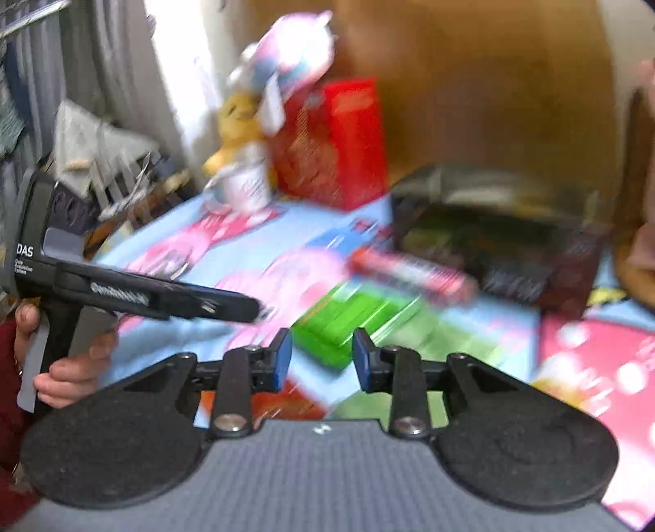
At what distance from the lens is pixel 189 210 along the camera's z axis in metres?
0.603

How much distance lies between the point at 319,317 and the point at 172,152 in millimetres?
788

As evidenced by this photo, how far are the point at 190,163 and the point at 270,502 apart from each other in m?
0.863

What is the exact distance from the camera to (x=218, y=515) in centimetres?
3.1

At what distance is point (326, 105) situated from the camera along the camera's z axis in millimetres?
367

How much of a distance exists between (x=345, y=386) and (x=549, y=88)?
1.262 feet

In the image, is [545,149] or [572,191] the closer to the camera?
[572,191]

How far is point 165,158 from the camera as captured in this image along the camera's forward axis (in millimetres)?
747

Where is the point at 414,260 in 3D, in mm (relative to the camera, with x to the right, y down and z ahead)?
(87, -2, 270)

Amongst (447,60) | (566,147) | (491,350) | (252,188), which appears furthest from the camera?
(252,188)

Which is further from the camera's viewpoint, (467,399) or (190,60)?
(190,60)

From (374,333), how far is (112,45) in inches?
48.39

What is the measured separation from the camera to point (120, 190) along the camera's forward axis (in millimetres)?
711

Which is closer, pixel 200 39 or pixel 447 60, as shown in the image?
pixel 447 60

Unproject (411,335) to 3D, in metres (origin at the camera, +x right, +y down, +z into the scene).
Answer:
(0.062, 0.049, 0.197)

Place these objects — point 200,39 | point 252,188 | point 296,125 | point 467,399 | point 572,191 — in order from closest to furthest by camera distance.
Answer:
point 467,399 → point 572,191 → point 296,125 → point 252,188 → point 200,39

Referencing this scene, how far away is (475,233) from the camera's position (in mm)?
218

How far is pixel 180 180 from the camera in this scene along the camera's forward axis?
74.8 centimetres

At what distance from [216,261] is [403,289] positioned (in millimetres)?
254

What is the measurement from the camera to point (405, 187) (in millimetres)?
265

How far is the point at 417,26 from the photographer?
31.0 centimetres

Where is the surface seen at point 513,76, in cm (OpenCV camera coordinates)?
(23.5, -22.6, 26.2)

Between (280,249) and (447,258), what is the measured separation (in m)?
0.213
